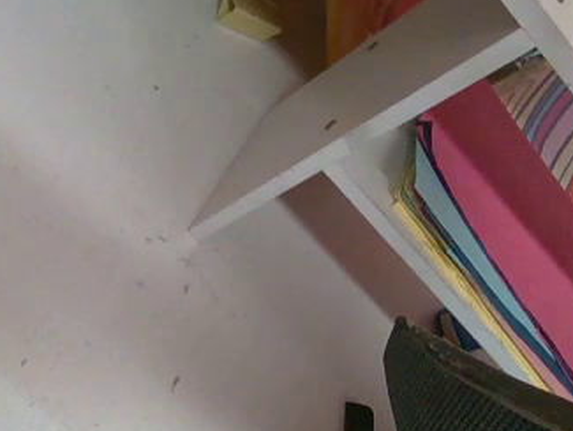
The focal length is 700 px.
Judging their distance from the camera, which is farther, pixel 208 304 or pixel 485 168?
pixel 485 168

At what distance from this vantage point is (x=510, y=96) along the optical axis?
2.689ft

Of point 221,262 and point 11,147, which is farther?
point 221,262

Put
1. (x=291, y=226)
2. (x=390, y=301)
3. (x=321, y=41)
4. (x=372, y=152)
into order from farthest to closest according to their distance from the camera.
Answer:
(x=321, y=41), (x=390, y=301), (x=291, y=226), (x=372, y=152)

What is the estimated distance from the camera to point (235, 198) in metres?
0.436

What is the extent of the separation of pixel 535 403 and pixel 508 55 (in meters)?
0.251

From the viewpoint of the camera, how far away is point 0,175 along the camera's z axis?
376 mm

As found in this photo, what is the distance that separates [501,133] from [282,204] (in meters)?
0.162

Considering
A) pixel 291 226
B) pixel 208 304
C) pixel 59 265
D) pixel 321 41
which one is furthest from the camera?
pixel 321 41

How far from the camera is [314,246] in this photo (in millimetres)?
546

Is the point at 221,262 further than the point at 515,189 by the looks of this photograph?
No

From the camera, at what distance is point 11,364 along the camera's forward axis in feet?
1.107

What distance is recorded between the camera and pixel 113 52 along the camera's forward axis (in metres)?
0.476

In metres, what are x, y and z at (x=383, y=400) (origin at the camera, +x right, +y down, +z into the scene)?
(0.072, 0.139, 0.533)

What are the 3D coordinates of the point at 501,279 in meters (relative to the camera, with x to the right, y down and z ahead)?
(0.129, 0.040, 0.444)

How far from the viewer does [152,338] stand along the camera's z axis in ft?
1.335

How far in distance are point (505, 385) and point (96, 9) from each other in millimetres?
442

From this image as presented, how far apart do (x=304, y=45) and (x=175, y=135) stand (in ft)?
0.687

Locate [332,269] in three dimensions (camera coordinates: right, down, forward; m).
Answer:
(0.034, 0.042, 0.551)

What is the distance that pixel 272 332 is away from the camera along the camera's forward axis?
0.478 meters

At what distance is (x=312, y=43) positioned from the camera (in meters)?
0.661

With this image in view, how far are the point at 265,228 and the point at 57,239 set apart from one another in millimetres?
173

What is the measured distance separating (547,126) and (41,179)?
2.039 ft
